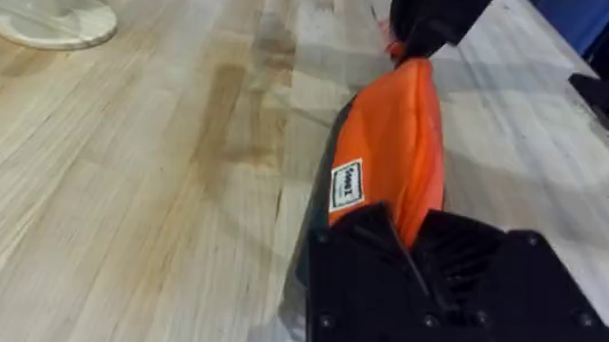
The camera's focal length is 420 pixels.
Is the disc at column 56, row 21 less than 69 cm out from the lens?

yes

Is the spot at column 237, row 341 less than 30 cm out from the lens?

yes

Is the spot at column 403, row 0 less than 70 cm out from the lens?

yes

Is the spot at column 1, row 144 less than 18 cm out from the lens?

no

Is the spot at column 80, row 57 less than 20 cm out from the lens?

no

